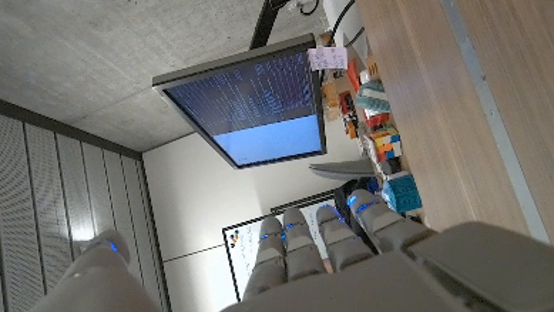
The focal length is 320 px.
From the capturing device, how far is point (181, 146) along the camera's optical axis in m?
2.60

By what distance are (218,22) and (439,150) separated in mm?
1392

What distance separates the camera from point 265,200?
94.06 inches

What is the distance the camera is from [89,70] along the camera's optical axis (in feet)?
5.08

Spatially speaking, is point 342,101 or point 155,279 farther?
point 155,279

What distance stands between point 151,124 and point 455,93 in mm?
2223

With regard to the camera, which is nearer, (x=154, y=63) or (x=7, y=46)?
(x=7, y=46)

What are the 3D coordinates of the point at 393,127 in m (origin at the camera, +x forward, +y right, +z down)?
(0.826, 0.279, -0.058)

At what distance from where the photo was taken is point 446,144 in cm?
37.5

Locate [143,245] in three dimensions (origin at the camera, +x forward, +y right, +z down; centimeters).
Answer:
(223.1, -102.0, 62.6)

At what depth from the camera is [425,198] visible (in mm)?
506

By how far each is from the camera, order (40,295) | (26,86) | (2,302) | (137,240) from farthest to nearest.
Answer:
1. (137,240)
2. (26,86)
3. (40,295)
4. (2,302)

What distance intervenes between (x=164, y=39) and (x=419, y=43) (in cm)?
142.8

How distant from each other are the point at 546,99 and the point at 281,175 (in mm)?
2210

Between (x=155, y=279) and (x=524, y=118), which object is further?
(x=155, y=279)

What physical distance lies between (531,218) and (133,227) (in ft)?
7.68

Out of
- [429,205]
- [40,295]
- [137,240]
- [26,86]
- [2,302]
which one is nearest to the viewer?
[429,205]

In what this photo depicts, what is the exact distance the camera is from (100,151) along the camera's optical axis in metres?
2.12

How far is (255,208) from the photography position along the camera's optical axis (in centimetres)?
238.5

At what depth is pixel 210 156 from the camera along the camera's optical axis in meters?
2.54

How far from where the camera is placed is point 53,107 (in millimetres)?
1703

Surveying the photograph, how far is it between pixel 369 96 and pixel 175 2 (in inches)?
41.51

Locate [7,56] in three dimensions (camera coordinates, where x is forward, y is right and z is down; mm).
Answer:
(1297, -1172, -397)
